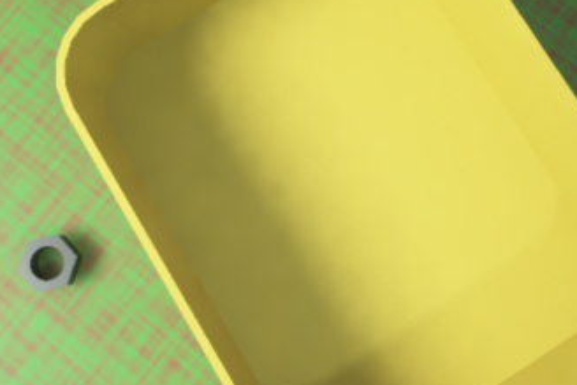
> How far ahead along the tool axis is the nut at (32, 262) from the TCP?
Around 13.6 centimetres to go.
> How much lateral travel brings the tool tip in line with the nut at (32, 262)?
Just about 9.1 centimetres left.
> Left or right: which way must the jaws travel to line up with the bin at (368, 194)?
Should be right.
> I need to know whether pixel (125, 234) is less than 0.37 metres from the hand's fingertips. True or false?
true
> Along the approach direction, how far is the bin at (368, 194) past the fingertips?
15.5 centimetres.
